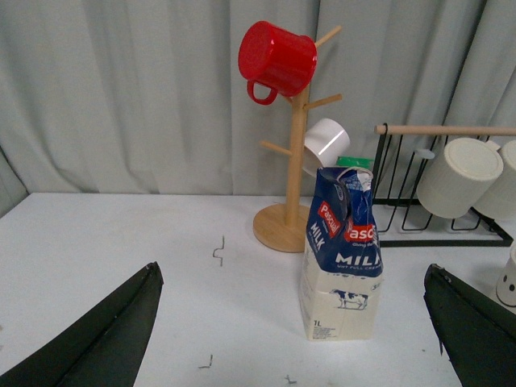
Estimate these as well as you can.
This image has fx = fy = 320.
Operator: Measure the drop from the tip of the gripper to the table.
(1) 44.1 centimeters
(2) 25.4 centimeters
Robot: 2
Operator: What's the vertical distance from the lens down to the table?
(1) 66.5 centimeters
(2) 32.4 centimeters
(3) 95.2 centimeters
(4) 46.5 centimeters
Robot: 2
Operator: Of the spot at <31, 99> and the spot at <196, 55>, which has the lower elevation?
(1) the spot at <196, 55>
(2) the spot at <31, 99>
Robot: 2
